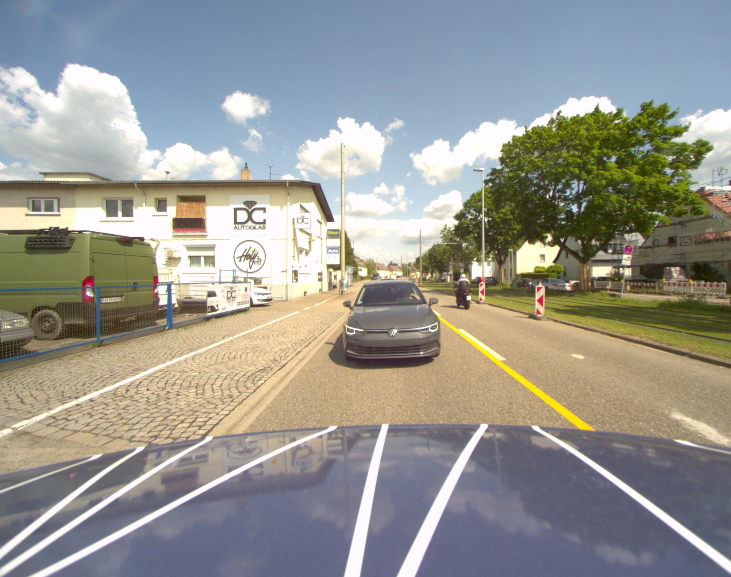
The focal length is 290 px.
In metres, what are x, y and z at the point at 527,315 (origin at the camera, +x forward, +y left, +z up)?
(11.43, -6.58, -1.07)

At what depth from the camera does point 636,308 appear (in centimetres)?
1344

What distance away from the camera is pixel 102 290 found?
24.6 feet

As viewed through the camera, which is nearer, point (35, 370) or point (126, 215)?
point (35, 370)

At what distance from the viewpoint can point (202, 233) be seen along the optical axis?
1848 centimetres

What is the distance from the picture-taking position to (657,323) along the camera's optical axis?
9468 millimetres

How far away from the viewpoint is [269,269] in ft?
60.1

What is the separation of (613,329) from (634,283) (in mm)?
24339

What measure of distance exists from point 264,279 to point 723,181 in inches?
1498

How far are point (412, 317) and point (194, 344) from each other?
17.5 ft

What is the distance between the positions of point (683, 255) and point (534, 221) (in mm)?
17101

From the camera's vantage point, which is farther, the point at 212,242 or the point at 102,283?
the point at 212,242

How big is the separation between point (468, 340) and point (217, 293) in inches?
335

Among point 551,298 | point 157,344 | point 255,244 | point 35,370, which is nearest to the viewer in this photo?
point 35,370

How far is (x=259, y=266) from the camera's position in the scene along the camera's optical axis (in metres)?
18.4

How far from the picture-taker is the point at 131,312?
23.8ft

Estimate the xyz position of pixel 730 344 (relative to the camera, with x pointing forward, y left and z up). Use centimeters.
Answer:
(652, -883, -136)

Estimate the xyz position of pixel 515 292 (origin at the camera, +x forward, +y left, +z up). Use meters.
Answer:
(27.14, -14.41, -0.39)

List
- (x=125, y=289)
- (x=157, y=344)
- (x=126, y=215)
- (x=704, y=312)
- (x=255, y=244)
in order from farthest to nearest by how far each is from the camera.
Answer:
(x=126, y=215), (x=255, y=244), (x=704, y=312), (x=125, y=289), (x=157, y=344)

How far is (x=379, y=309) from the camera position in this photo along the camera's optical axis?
23.5ft

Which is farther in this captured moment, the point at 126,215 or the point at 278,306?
the point at 126,215

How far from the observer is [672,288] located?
21.8m

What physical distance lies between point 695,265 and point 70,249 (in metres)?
40.1
